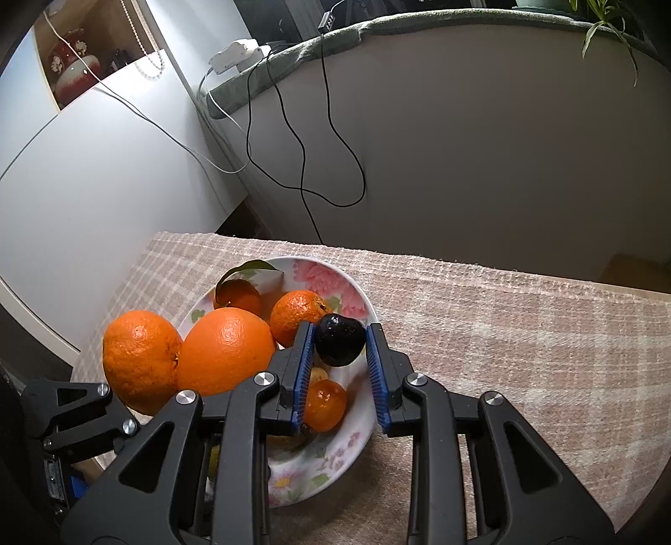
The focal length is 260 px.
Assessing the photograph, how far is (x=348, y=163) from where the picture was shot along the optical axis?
48.3 cm

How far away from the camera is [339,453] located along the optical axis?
9.8cm

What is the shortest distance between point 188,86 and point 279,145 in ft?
1.055

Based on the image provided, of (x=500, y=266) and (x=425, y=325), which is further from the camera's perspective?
(x=500, y=266)

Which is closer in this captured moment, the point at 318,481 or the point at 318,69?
the point at 318,481

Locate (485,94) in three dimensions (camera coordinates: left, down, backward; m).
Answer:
(-0.215, -0.245, -0.268)

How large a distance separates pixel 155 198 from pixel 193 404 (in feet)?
1.921

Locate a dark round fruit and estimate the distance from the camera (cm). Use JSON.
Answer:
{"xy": [339, 345], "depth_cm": 11.2}

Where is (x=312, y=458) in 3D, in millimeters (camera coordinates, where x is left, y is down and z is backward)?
(12, 99, -104)

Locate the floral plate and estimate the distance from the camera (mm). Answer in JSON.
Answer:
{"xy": [331, 457], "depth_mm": 99}

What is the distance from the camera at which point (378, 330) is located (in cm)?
11.3

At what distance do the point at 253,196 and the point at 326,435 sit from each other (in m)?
0.686

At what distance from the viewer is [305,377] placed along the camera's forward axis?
0.088 m

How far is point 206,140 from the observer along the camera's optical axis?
555mm

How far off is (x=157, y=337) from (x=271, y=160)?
20.24 inches

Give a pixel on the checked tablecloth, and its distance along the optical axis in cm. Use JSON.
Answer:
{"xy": [524, 336], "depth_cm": 12.5}

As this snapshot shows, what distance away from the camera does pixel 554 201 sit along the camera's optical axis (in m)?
0.330

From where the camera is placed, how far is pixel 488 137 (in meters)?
0.319

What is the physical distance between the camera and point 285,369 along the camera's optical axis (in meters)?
0.085

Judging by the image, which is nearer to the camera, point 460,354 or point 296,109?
point 460,354
